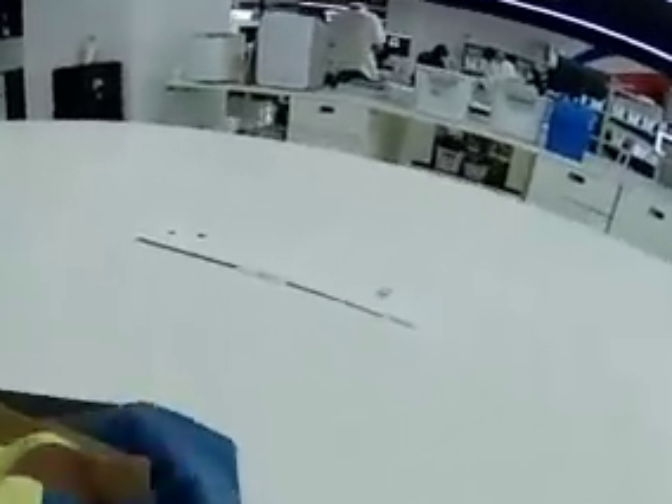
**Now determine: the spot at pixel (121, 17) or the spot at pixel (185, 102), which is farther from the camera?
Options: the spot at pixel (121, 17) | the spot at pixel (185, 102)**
the spot at pixel (185, 102)

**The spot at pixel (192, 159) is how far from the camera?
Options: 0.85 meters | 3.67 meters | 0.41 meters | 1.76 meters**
0.85 meters

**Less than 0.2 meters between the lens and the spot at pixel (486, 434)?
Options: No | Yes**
No

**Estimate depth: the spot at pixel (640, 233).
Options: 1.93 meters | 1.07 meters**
1.93 meters

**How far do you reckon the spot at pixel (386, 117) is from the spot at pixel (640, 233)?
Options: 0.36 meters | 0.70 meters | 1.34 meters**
1.34 meters

